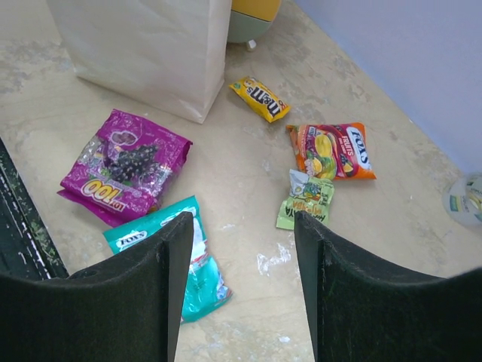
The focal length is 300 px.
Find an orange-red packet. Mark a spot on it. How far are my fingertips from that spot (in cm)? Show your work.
Where the fingertips would meet: pixel (243, 216), depth: about 15.0 cm
Orange-red packet: pixel (330, 151), depth: about 53.0 cm
Ahead = object depth - fingertip depth = 53.0 - 15.0 = 38.0 cm
Right of the fingertips: about 15.2 cm
Down from the fingertips: about -7.6 cm
Distance = sqrt(ahead^2 + right^2 + down^2) = sqrt(38.0^2 + 15.2^2 + (-7.6)^2) = 41.6 cm
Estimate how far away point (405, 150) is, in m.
0.604
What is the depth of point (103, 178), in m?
0.434
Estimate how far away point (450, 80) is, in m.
0.555
